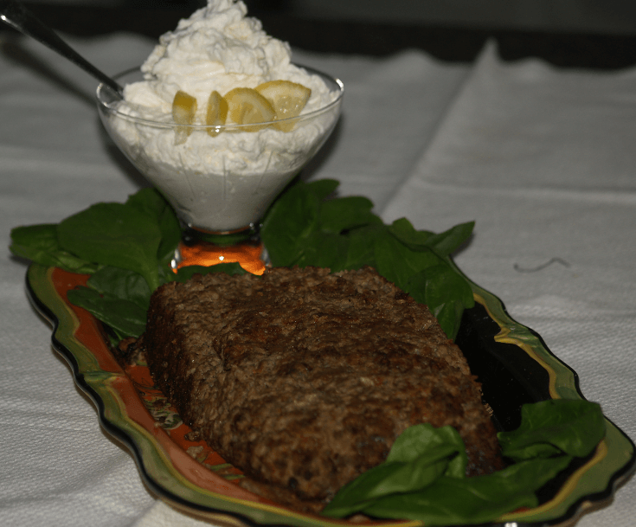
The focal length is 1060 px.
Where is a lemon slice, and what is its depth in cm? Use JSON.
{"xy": [285, 99], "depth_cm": 47.9}
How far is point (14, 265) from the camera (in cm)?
55.4
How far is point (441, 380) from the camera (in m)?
0.398
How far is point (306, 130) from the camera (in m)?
0.487
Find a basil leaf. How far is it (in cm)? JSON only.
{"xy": [472, 496], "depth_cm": 36.4}
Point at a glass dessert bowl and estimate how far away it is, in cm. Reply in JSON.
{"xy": [218, 157], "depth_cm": 46.9}
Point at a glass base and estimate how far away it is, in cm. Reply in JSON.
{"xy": [221, 249], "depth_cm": 52.2}
